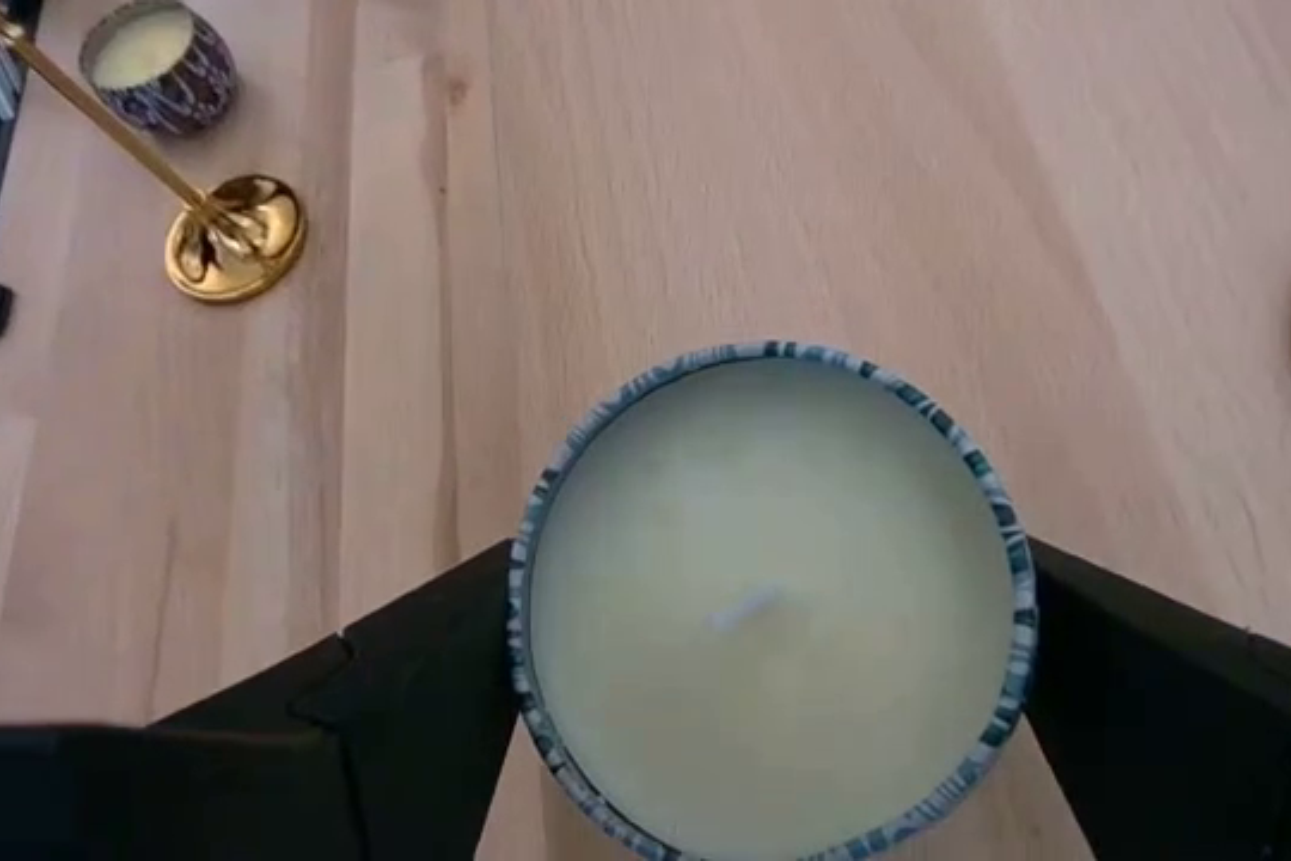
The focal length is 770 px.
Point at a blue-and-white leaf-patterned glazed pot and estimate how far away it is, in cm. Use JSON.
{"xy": [615, 414], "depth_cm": 9.9}
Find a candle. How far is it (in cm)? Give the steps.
Location: (773, 587)
Opposite edges: (515, 600), (1031, 600)
Apparent span = 1031 - 515 = 516 px
True span ≈ 6.0 cm
Distance = focal length · true span / apparent span = 770 · 6.0 / 516 = 9.0 cm
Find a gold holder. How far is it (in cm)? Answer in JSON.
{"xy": [237, 235], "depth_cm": 34.0}
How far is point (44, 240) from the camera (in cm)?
36.9
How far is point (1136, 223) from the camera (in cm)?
14.1
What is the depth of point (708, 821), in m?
0.086
